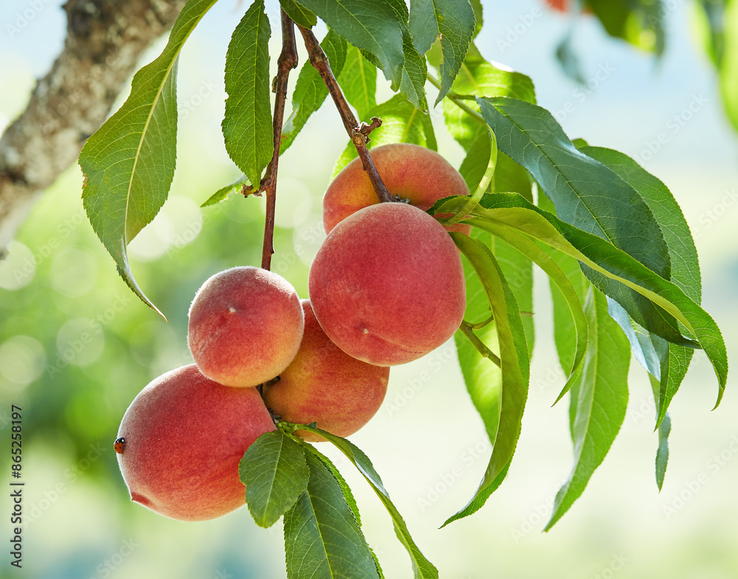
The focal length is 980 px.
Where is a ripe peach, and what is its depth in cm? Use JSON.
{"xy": [388, 284], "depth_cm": 39.3}
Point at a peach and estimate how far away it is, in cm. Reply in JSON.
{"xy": [189, 445], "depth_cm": 41.3}
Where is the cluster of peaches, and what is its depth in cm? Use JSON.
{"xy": [298, 338], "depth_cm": 42.1}
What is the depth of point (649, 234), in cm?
40.6
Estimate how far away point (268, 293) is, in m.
0.415
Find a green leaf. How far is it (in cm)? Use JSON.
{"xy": [503, 375], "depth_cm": 42.2}
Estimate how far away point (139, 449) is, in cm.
42.0
